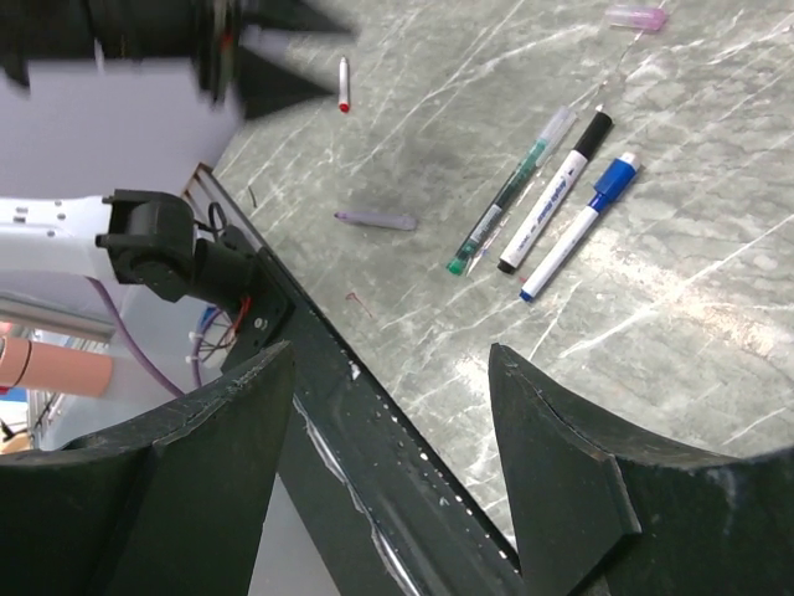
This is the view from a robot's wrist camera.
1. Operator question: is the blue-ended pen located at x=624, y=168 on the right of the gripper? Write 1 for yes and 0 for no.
1
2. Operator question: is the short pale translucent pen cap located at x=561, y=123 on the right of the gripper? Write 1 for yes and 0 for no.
1
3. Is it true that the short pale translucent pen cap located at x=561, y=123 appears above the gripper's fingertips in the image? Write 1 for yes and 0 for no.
1
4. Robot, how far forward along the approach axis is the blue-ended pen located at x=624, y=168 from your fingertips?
7 in
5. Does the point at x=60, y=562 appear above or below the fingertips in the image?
below
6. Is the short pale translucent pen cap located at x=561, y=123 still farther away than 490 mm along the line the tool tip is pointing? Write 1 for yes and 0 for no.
0
